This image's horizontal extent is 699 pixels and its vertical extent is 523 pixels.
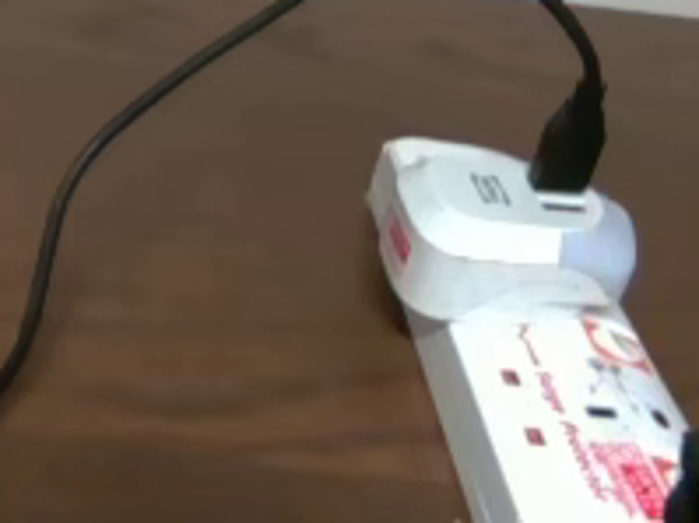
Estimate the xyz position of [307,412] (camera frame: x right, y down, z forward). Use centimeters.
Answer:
(-1.4, 4.4, 34.7)

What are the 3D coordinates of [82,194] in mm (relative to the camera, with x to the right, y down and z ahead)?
(-96, -24, 405)

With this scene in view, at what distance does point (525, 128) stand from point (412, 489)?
229 mm

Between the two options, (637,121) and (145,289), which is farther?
(637,121)

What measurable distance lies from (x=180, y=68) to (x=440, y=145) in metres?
0.130

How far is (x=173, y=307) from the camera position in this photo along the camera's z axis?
0.370m

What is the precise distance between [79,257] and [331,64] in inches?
7.70

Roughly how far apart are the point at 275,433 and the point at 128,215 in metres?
0.107

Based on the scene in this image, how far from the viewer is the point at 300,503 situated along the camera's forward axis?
319 mm

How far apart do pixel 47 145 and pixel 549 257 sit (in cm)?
18.5

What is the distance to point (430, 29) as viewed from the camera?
22.99 inches

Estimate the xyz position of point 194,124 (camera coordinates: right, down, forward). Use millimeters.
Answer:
(-63, -55, 461)

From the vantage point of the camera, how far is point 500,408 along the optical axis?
13.09 inches

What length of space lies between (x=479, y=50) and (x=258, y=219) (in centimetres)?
20.3

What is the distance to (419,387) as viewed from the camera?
369 millimetres

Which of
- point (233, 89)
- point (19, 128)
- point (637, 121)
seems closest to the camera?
point (19, 128)

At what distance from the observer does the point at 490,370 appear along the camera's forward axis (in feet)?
1.131

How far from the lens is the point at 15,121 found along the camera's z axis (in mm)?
433

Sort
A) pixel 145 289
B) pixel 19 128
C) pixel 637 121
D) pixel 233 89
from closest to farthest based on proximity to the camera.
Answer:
pixel 145 289 < pixel 19 128 < pixel 233 89 < pixel 637 121

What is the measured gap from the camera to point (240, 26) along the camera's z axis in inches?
20.67

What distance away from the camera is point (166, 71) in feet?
1.605

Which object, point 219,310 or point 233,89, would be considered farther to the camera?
point 233,89
